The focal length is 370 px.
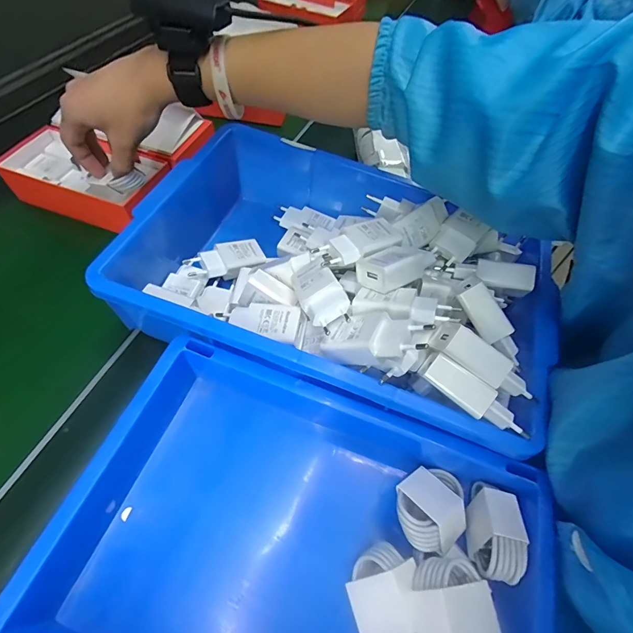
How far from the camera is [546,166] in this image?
0.731ft

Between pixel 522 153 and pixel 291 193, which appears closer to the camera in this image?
pixel 522 153

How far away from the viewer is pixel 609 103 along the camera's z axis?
7.03 inches

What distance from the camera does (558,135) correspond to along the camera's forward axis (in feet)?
0.698

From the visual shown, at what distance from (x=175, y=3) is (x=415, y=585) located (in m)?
0.447

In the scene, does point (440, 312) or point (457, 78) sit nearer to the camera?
point (457, 78)

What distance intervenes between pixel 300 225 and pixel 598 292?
0.292 metres

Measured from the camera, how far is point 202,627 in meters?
0.253

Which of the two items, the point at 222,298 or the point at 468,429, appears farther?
the point at 222,298

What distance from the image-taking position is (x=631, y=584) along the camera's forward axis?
0.543 ft

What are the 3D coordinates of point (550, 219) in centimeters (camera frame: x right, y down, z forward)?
(15.7, -6.6, 24.3)

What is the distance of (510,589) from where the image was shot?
0.825 feet

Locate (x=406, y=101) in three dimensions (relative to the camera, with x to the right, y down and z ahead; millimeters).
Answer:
(68, -162, 272)

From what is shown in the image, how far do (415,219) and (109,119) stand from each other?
30.1 cm

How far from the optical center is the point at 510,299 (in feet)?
1.059

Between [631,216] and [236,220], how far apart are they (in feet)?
1.268

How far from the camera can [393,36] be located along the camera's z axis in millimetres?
271

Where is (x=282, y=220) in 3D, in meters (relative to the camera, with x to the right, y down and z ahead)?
(-0.041, -0.116, 0.442)

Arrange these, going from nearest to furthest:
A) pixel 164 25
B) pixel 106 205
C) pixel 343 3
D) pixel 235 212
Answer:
pixel 164 25, pixel 106 205, pixel 235 212, pixel 343 3

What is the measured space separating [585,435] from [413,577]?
0.144 m

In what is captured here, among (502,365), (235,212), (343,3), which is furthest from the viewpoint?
(343,3)

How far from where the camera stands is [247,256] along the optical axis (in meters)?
0.400

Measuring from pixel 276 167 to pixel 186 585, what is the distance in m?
0.399
